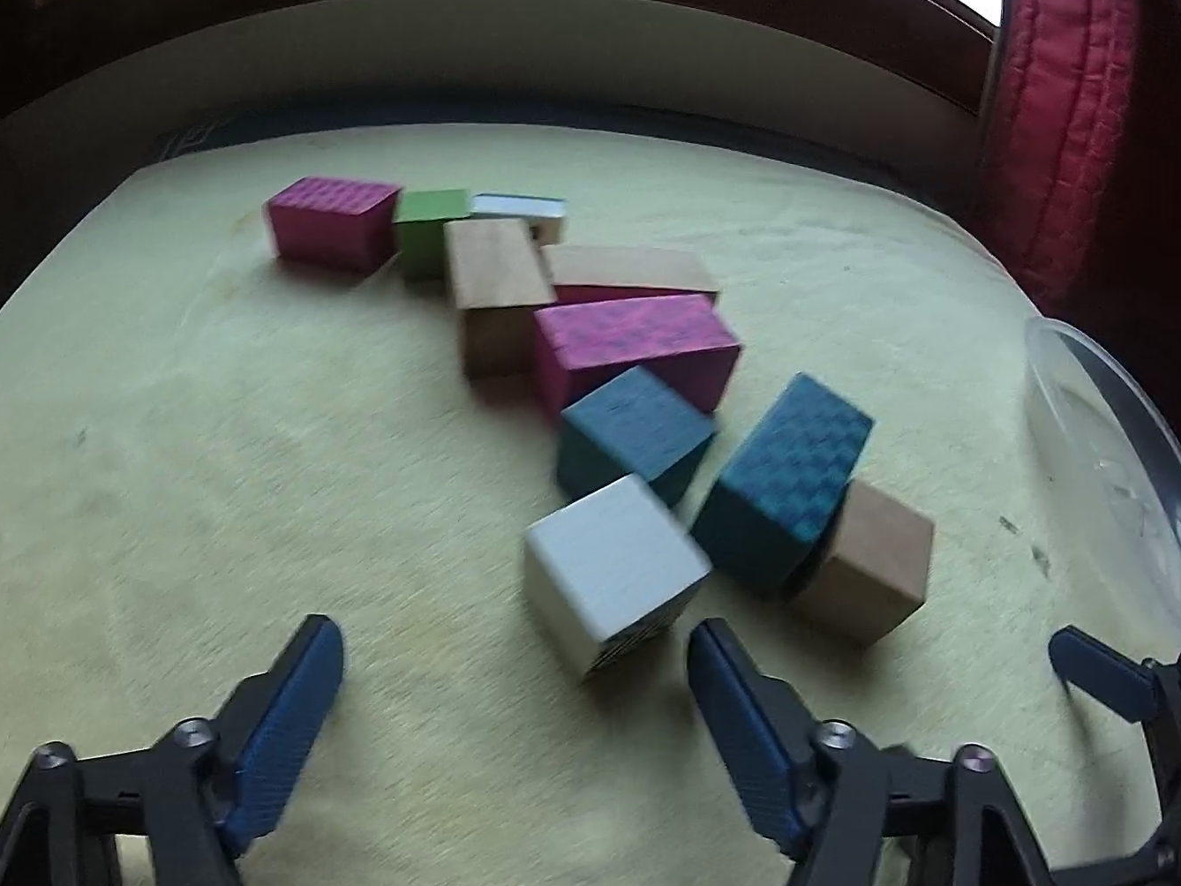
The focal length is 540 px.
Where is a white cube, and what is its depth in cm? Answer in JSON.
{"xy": [614, 568], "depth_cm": 10.9}
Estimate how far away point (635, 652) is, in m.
0.125
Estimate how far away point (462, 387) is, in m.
0.175
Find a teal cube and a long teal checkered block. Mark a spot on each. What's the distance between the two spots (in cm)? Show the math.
Teal cube: at (636, 435), depth ≈ 13.1 cm
Long teal checkered block: at (780, 478), depth ≈ 12.3 cm
Offset across the image ≈ 3.8 cm
Depth offset = 13.1 - 12.3 = 0.8 cm
Distance = sqrt(offset across the image^2 + depth offset^2) = sqrt(3.8^2 + 0.8^2) = 3.9 cm
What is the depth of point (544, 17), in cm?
34.3
